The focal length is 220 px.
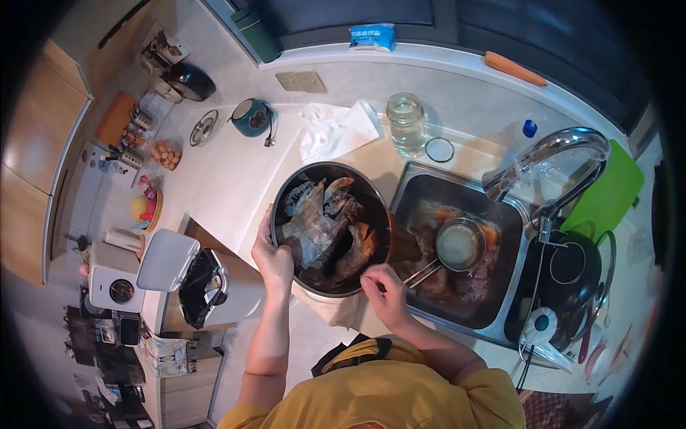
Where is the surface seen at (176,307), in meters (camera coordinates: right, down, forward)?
(-0.967, 0.558, 0.978)

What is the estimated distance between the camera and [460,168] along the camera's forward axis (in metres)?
0.542

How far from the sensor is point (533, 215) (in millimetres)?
426

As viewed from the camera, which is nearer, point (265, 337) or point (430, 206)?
point (265, 337)

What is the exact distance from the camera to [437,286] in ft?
2.124

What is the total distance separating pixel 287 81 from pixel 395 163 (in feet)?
1.500

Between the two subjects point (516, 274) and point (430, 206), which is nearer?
point (516, 274)

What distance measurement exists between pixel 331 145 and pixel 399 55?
361 millimetres

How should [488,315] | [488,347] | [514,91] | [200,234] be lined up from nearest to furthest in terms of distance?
1. [514,91]
2. [488,347]
3. [488,315]
4. [200,234]

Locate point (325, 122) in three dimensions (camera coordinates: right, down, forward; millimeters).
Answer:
(-36, -312, 689)

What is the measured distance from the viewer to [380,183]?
0.585m

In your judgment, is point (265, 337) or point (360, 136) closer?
point (265, 337)

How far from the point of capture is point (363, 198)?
498 millimetres

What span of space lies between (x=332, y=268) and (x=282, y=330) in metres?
0.176

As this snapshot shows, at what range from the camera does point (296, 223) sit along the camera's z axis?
39.1 cm

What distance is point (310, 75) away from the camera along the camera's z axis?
57.3cm

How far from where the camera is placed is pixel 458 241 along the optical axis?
672 millimetres

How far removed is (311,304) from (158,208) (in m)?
1.212

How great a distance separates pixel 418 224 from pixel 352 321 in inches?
16.04

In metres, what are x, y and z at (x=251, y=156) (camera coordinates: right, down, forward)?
(-0.346, -0.243, 0.836)

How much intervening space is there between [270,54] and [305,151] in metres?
0.367

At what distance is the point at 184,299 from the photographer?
3.000 ft

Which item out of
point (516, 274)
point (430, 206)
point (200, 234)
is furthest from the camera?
point (200, 234)
